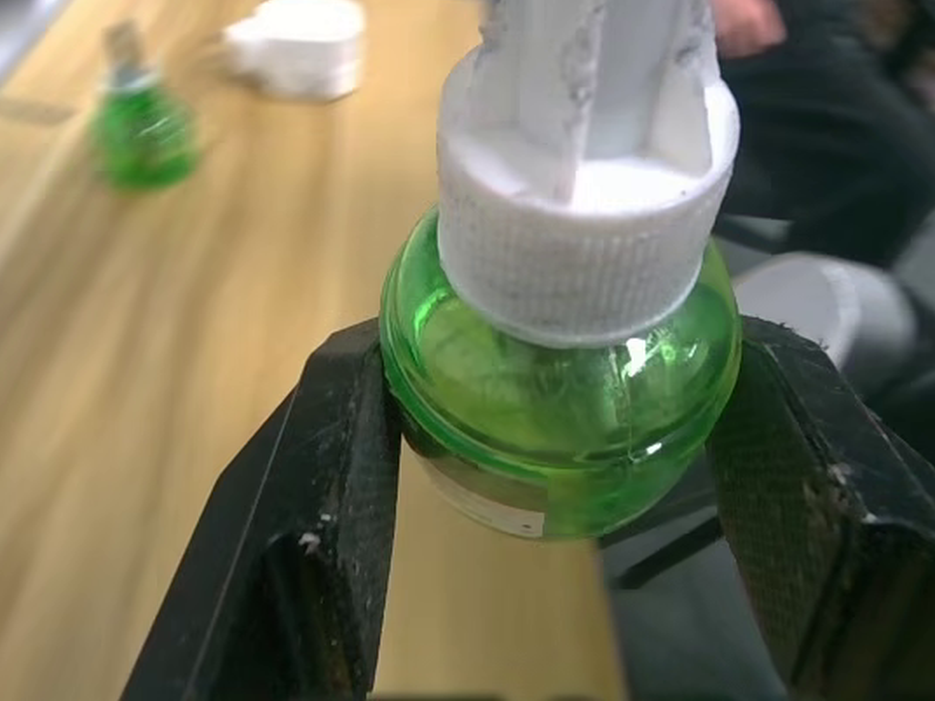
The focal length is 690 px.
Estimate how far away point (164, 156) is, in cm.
32.1
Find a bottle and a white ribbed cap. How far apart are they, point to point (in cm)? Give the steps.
Bottle: at (559, 321), depth ~ 6.3 cm
White ribbed cap: at (590, 126), depth ~ 5.6 cm
Difference in the image plane ~ 1.6 cm
Depth difference = 6.3 - 5.6 = 0.7 cm
Total distance = sqrt(difference in the image plane**2 + depth difference**2) = sqrt(1.6**2 + 0.7**2) = 1.7 cm
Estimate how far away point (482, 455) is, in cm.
7.1
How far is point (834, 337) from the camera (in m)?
0.31
